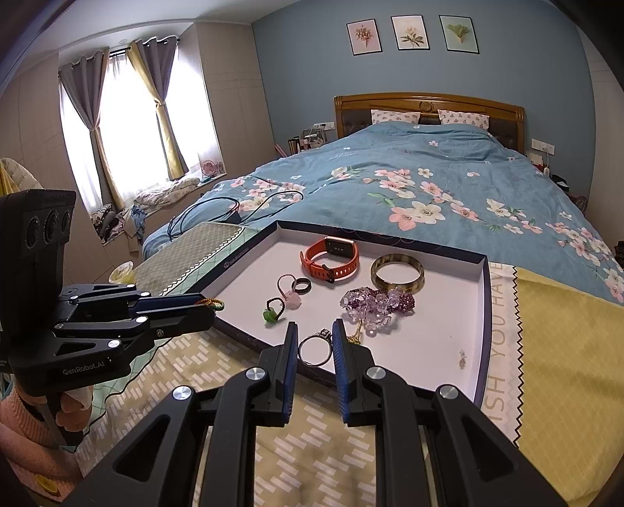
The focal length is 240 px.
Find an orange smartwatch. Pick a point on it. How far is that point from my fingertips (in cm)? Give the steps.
Where the fingertips would meet: pixel (315, 336), depth ≈ 12.9 cm
Orange smartwatch: pixel (332, 245), depth ≈ 30.6 cm
Ahead = object depth - fingertip depth = 30.6 - 12.9 = 17.7 cm
Right of the fingertips ≈ 2.4 cm
Down from the fingertips ≈ -6.8 cm
Straight-line distance = sqrt(ahead^2 + right^2 + down^2) = sqrt(17.7^2 + 2.4^2 + (-6.8)^2) = 19.1 cm
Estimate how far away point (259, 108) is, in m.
2.346
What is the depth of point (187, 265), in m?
0.362
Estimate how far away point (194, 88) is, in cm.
175.4
